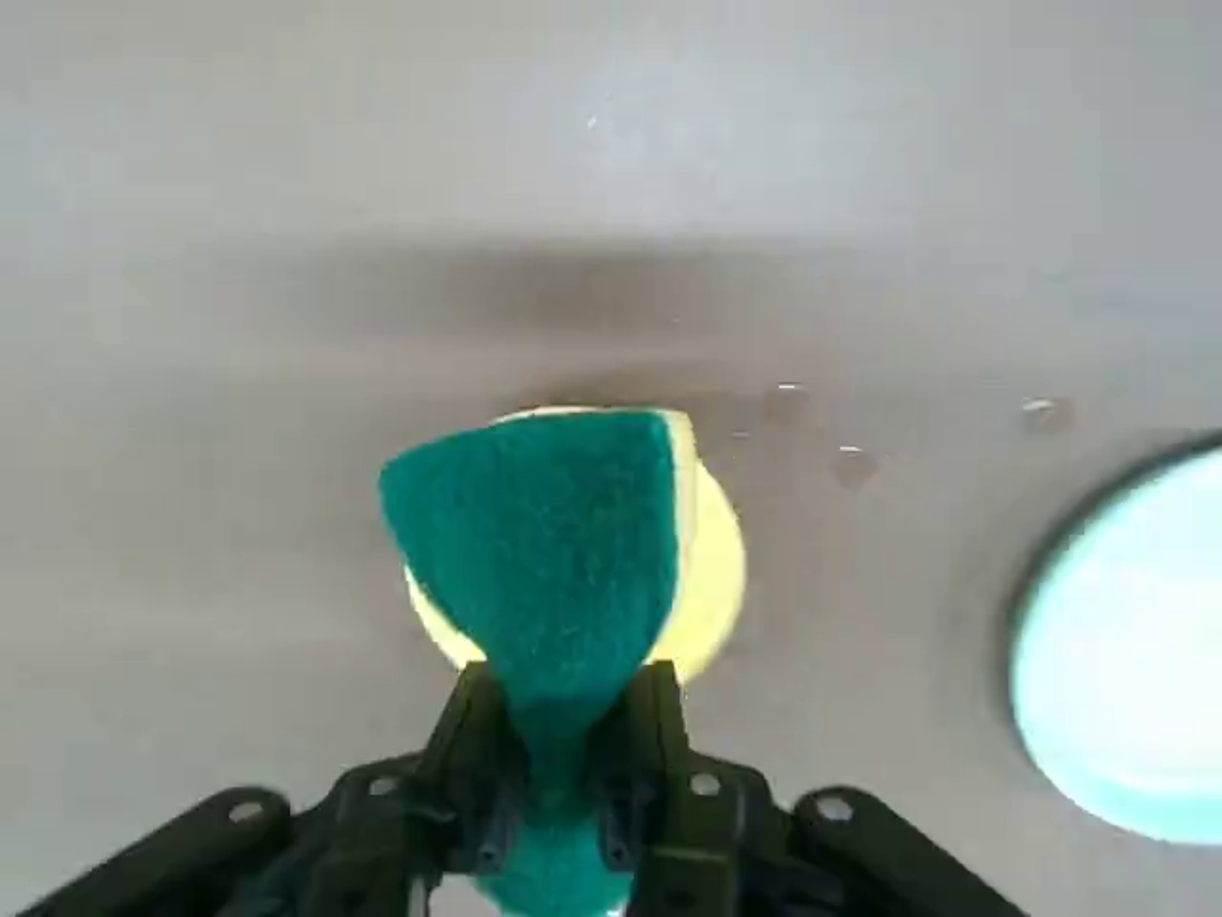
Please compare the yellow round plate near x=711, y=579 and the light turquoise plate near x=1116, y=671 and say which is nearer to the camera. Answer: The yellow round plate.
